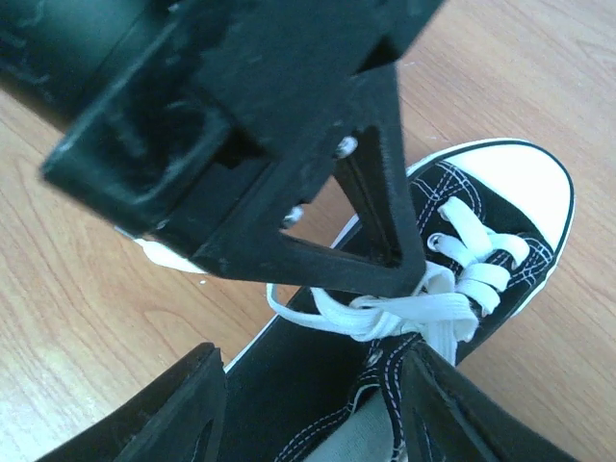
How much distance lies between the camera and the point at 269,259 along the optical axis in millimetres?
84

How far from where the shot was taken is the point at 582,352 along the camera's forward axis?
0.205m

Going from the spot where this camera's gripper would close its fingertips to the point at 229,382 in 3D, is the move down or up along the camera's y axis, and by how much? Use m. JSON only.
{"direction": "down", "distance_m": 0.026}

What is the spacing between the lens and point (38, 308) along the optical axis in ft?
0.565

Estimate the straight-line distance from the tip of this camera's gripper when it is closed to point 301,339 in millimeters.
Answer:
61

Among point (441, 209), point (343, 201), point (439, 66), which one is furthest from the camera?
point (439, 66)

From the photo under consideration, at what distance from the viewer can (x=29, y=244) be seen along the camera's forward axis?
182mm

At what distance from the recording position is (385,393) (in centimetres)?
12.6

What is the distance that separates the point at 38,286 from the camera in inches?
6.92

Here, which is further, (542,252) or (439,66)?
(439,66)

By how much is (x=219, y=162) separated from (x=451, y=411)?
0.194 feet

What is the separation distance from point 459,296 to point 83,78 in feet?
0.391

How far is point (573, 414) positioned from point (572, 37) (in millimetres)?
293

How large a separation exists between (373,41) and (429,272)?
0.298 ft

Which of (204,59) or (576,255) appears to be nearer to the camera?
(204,59)

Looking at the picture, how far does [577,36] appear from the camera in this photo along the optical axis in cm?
31.1

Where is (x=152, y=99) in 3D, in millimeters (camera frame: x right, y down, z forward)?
(-19, -16, 46)

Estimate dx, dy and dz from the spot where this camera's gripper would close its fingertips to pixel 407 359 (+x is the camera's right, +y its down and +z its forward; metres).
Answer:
(0.022, -0.003, -0.006)

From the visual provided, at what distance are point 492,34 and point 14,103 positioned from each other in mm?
333

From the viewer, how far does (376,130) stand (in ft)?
0.305

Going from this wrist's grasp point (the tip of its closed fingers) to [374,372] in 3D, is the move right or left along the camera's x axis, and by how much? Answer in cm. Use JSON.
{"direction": "right", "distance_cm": 2.3}

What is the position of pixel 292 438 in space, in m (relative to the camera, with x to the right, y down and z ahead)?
(-0.006, 0.076, 0.137)

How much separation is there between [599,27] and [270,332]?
0.378 metres

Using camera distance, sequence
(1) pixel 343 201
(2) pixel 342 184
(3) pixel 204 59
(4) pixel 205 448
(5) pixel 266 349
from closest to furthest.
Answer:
(3) pixel 204 59 → (4) pixel 205 448 → (2) pixel 342 184 → (5) pixel 266 349 → (1) pixel 343 201

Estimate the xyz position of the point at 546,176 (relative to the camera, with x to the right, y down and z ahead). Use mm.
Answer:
(122, -28, 192)

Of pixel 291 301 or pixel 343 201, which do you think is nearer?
pixel 291 301

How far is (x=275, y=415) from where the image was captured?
0.464 ft
